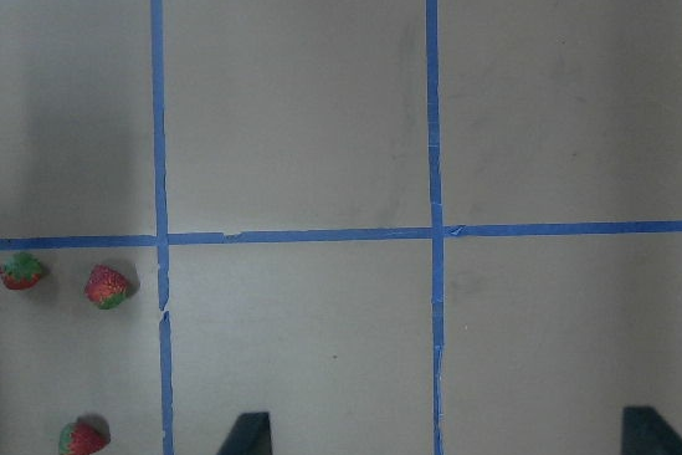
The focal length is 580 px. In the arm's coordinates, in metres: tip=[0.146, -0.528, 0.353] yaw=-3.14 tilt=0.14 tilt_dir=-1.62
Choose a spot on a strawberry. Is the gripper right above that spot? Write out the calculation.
Strawberry: pixel (106, 287)
Going straight down, the gripper lands at: (415, 294)
Error right in the picture ≈ -0.260 m
Error up in the picture ≈ 0.014 m
Picture right, in the arm's axes = (cos(yaw), sin(yaw)) = (cos(-3.14), sin(-3.14)) = (-1.000, -0.002)
Picture up, in the arm's axes = (-sin(yaw), cos(yaw)) = (0.002, -1.000)
Move = error right × picture right + error up × picture up = -0.260 × (-1.000, -0.002) + 0.014 × (0.002, -1.000) = (0.260, -0.013) m
New position = tip + move = (0.146, -0.528) + (0.260, -0.013) = (0.406, -0.541) m
Length of the move = √(0.260² + (-0.013)²) = 0.260 m
Lined up (within 0.02 m)? 0.260 ≥ 0.02, so no
